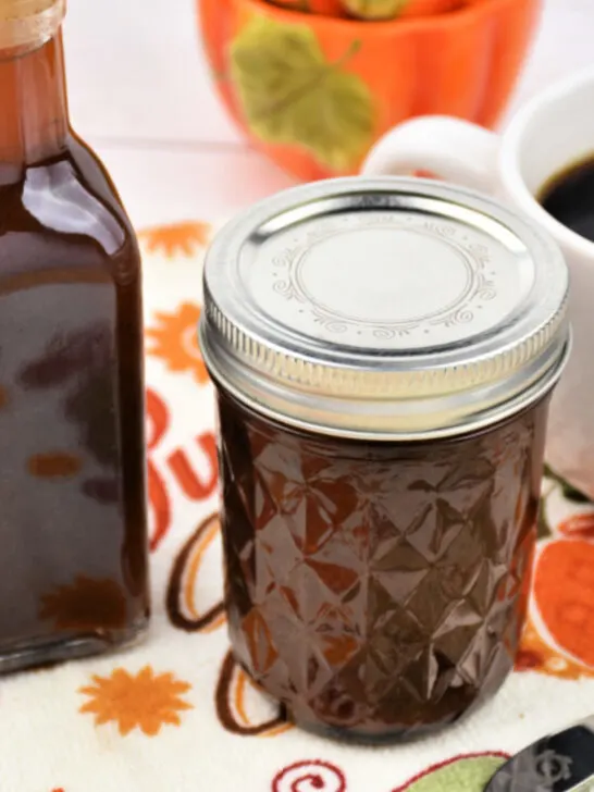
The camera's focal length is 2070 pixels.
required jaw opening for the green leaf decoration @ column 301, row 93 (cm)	5
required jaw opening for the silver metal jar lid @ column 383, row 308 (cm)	7
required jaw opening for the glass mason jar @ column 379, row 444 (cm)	6
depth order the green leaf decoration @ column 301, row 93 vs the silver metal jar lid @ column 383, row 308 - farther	green leaf decoration
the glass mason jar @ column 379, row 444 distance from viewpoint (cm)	40
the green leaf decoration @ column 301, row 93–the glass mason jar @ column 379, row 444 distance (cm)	22
